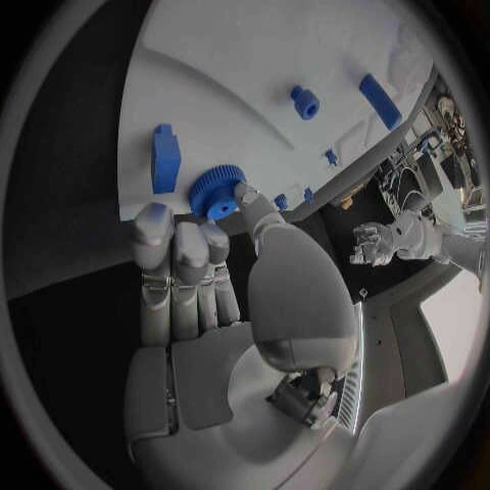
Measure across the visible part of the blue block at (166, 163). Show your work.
Real span ≈ 3.2 cm
Edges: (166, 124), (166, 193)
Span in the image = 193 - 124 = 69 px
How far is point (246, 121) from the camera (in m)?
0.082
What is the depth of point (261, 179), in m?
0.160
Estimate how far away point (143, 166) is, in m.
0.072
